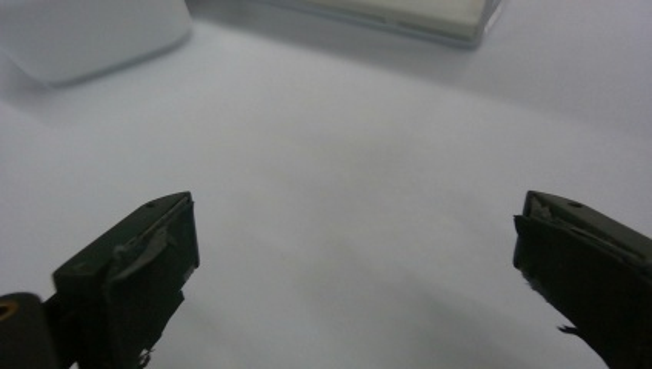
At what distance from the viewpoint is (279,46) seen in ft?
0.770

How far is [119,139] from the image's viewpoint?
7.61 inches

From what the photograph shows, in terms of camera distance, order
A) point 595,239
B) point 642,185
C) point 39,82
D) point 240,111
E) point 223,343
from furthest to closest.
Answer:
point 39,82 > point 240,111 > point 642,185 > point 223,343 > point 595,239

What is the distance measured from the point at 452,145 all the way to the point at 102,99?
0.717ft

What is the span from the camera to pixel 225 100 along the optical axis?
20.5 centimetres

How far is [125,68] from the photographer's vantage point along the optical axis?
23.4 centimetres

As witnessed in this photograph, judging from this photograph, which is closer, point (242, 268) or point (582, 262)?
point (582, 262)

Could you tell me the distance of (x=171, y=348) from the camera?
127mm

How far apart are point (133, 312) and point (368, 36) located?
8.76 inches

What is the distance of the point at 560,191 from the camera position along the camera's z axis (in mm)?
149

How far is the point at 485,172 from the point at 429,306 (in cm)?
7.1

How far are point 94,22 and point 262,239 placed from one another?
0.182 metres

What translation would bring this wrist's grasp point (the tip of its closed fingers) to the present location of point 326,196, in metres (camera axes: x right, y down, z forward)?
(-0.008, -0.003, 0.047)

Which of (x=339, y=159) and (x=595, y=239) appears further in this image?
(x=339, y=159)

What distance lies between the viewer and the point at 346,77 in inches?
8.19

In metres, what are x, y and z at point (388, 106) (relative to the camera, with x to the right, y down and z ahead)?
(0.036, -0.045, 0.190)

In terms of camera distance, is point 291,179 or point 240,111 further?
point 240,111

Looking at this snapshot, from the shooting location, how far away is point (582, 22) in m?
0.219

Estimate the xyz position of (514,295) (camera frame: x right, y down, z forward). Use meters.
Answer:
(0.073, 0.042, 0.127)

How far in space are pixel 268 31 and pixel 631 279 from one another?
9.79 inches

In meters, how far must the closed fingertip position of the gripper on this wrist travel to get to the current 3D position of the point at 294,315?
0.050

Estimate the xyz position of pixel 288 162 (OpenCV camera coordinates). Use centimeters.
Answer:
(-1.9, -1.2, 17.3)

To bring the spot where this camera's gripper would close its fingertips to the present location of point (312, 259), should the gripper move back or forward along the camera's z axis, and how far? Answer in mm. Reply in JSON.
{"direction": "forward", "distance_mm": 30}

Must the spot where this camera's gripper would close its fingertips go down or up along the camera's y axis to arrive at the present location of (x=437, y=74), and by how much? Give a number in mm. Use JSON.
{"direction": "up", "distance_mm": 76}

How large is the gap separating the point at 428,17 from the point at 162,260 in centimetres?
21.4

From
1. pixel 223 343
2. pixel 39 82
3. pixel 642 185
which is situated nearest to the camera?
pixel 223 343

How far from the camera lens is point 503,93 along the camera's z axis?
0.189 metres
